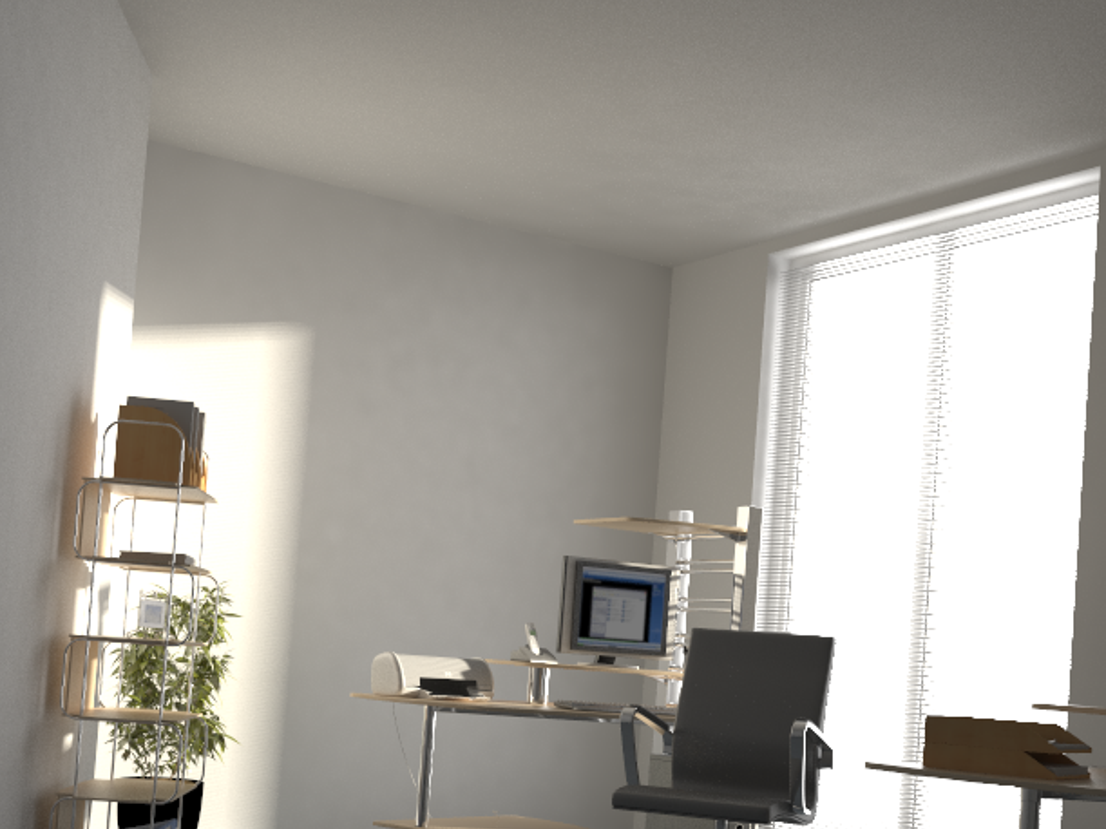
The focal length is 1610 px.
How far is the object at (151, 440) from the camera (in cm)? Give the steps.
Edges: (155, 398), (155, 482)
Physical span ≈ 27.7 cm
Apparent span = 482 - 398 = 84 px
Depth = focal length × physical span / apparent span = 1610 × 27.7 / 84 = 530.9 cm
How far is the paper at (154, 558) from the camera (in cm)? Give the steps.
Edges: (119, 556), (196, 561)
Physical span ≈ 26.1 cm
Apparent span = √((196 - 119)² + (561 - 556)²) = 77 px
Depth = focal length × physical span / apparent span = 1610 × 26.1 / 77 = 545.7 cm
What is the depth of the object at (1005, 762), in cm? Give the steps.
Edges: (923, 760), (1088, 766)
Physical span ≈ 37.0 cm
Apparent span = √((1088 - 923)² + (766 - 760)²) = 165 px
Depth = focal length × physical span / apparent span = 1610 × 37.0 / 165 = 361.0 cm
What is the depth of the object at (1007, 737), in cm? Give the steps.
Edges: (924, 738), (1088, 744)
Physical span ≈ 36.9 cm
Apparent span = √((1088 - 924)² + (744 - 738)²) = 164 px
Depth = focal length × physical span / apparent span = 1610 × 36.9 / 164 = 362.2 cm
